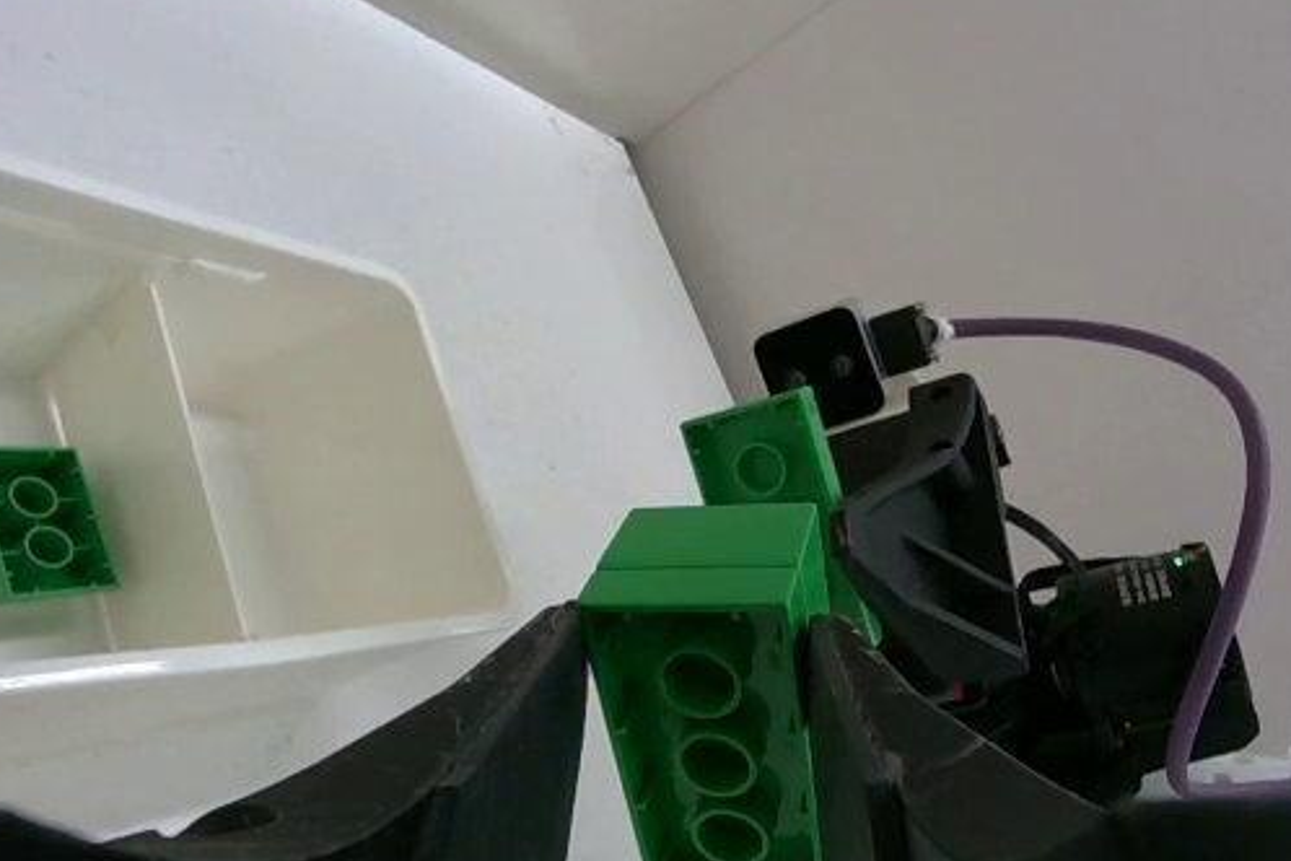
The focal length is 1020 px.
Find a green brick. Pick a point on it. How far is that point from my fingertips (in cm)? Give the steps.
Where the fingertips would meet: pixel (712, 633), depth ≈ 14.9 cm
Green brick: pixel (24, 522), depth ≈ 29.0 cm
Forward = object depth − fingertip depth = 29.0 − 14.9 = 14.1 cm
Right of the fingertips ≈ -20.5 cm
Down from the fingertips ≈ -1.6 cm
Total distance = √(forward² + right² + down²) = √(14.1² + (-20.5)² + (-1.6)²) = 24.9 cm
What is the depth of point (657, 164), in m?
0.918
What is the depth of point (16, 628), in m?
0.297
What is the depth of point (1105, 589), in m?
0.342
